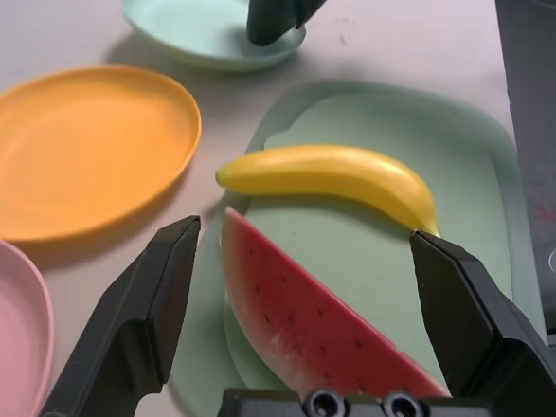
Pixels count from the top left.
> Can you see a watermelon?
yes
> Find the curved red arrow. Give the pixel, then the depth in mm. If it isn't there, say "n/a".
n/a
